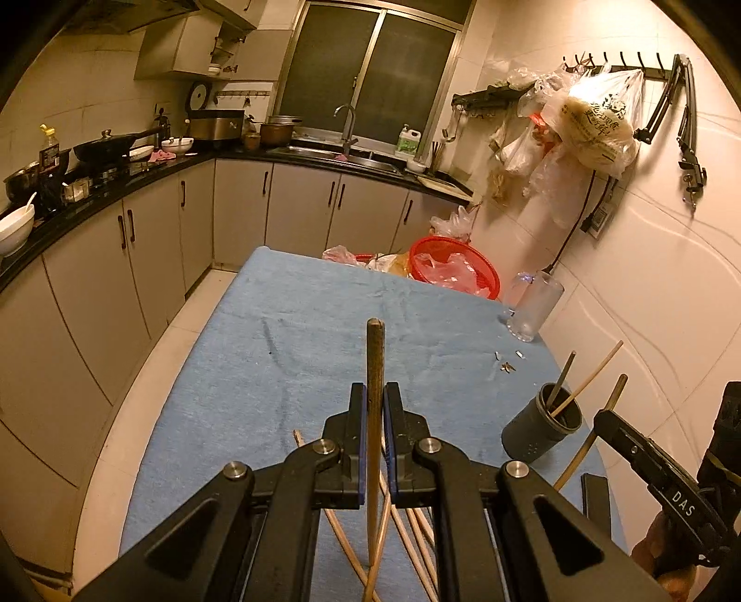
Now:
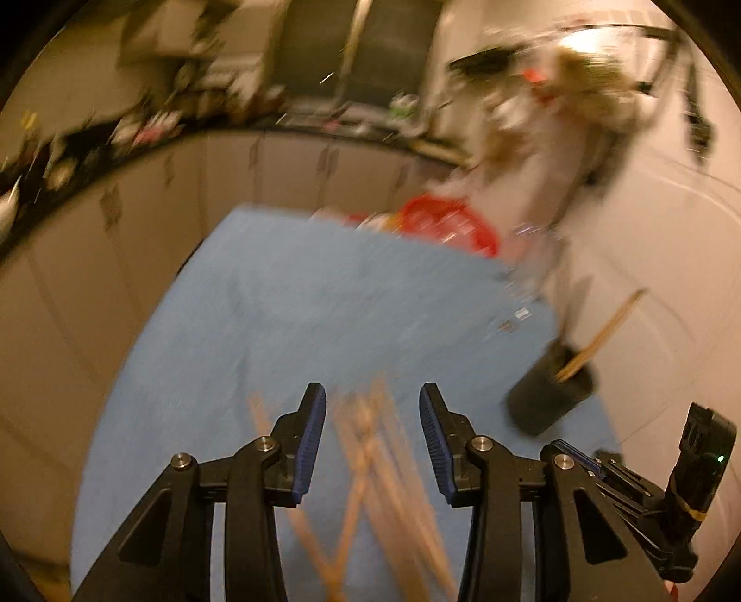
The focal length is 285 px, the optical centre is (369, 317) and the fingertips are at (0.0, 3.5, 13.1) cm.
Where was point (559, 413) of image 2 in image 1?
[550, 444]
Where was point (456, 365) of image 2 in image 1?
[464, 405]
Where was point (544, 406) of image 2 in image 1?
[537, 438]
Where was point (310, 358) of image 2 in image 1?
[341, 397]
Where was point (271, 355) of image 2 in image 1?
[306, 395]
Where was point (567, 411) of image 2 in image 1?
[557, 442]
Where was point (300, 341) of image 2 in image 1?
[331, 381]
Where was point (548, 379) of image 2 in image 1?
[541, 413]
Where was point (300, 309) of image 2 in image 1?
[329, 351]
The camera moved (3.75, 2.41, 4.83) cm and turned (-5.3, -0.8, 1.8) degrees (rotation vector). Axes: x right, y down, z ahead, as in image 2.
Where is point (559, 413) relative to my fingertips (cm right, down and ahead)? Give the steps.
In image 1: (550, 444)
Lens distortion: too large to triangulate
Depth by eye ~ 24.6 cm
Right of the camera ~ 20.7 cm
Down from the camera ~ 10.4 cm
From the fingertips = (right, down, depth) - fingertips = (20.7, 10.4, 24.6) - (0.0, 3.5, 13.1) = (20.7, 6.9, 11.5) cm
Is that point where the fingertips would close? no
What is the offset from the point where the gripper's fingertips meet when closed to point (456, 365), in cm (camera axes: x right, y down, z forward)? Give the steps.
In image 1: (464, 405)
Lens distortion: too large to triangulate
Depth by eye ~ 34.7 cm
Right of the camera ~ 11.1 cm
Down from the camera ~ 6.1 cm
From the fingertips = (right, down, depth) - fingertips = (11.1, 6.1, 34.7) - (0.0, 3.5, 13.1) = (11.1, 2.6, 21.6) cm
Is that point where the fingertips would close? no
